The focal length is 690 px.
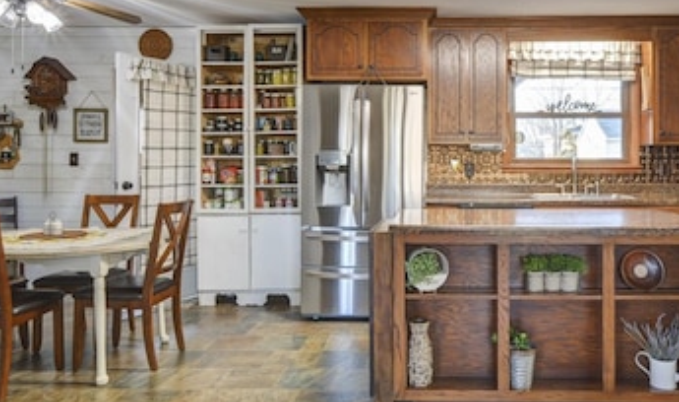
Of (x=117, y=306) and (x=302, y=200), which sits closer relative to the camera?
(x=117, y=306)

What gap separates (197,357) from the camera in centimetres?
445

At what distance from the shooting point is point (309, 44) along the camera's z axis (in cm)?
545

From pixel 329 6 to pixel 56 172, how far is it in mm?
2939

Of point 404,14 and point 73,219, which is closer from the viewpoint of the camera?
point 404,14

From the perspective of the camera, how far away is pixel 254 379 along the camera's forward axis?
3983 mm

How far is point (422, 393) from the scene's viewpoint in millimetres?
3211

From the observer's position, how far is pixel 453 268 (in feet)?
10.9

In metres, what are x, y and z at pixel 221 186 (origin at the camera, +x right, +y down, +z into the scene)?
(-0.96, -0.13, 6.00)

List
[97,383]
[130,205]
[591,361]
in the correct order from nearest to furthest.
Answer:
[591,361] < [97,383] < [130,205]

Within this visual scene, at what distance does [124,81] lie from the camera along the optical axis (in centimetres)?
529

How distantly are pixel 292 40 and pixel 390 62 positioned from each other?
3.30 ft

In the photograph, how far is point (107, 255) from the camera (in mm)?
3924

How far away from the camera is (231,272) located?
6.00m

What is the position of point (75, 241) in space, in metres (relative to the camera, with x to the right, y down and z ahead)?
(-1.39, 0.21, 4.04)

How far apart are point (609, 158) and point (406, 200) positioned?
1997 mm

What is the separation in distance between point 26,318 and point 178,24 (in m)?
3.12

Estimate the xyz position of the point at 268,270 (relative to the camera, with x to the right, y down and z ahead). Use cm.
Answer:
(-56, 57, 595)

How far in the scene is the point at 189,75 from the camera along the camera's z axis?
6176 millimetres

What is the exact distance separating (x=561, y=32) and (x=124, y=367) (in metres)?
4.01

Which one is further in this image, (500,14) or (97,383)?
(500,14)

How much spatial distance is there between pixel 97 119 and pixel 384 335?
4.19m

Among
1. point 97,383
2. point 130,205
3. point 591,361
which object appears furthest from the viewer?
point 130,205
